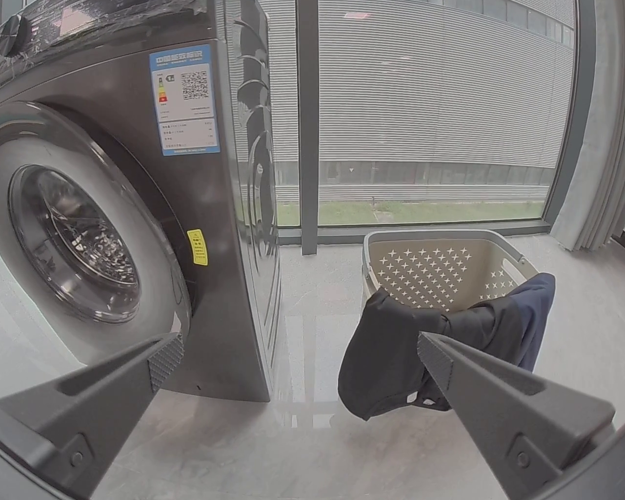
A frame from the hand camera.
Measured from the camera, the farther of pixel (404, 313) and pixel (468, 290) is pixel (468, 290).
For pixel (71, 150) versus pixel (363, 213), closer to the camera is pixel (71, 150).
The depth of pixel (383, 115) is 36.8 in.
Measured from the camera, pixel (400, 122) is 37.5 in away.
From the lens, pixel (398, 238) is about 23.6 in away.
